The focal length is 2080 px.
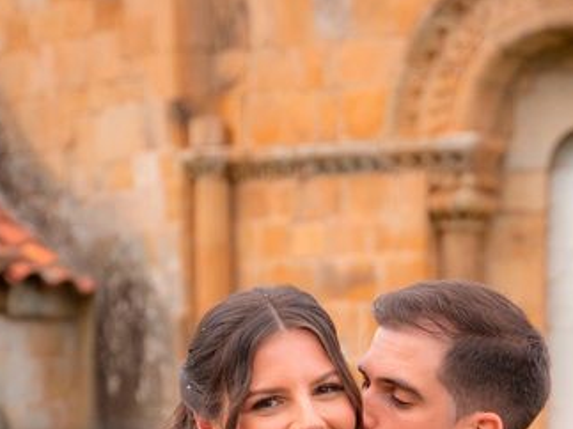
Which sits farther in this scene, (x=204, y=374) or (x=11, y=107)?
(x=11, y=107)

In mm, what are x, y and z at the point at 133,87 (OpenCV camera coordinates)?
(-902, -750, 12413)

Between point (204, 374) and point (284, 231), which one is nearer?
point (204, 374)

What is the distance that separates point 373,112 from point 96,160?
202 cm

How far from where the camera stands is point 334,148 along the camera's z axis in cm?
1158

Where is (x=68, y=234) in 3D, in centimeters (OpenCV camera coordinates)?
(-135, 13, 1291)

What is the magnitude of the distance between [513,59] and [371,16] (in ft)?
2.70

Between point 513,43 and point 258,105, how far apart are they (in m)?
1.57

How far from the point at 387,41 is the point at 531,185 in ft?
3.69

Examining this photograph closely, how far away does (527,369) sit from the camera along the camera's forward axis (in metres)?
4.70

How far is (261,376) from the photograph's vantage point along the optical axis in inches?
180

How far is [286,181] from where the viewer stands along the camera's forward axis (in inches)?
465

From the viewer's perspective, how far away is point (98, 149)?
1271 cm

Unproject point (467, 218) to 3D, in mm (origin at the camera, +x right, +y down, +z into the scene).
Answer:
(988, 24, 11344)

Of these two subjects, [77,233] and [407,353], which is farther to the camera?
[77,233]

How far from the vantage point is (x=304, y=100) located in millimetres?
11758

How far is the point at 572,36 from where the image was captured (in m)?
11.3

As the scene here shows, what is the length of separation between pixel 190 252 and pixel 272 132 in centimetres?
87

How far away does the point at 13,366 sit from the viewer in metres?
12.6

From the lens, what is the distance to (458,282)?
15.6 ft

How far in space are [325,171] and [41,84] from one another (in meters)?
2.34
